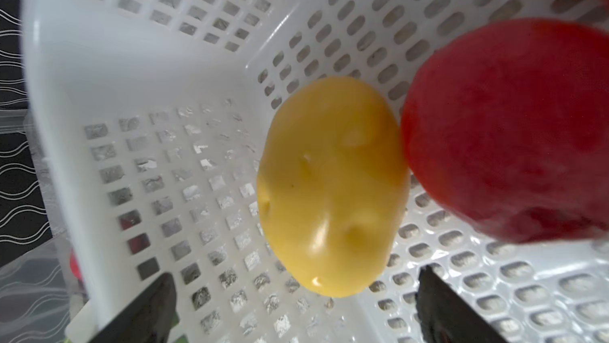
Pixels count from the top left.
1. Estimate how much forward motion is left before the fingertips come level with the potato @ <333, 187>. [inches] Just the number.
0.7
2. is the potato @ <333, 187> left of the jaws
Write 1 for yes and 0 for no.
0
3. Is the basket @ <62, 65> right of the gripper or left of it?
left
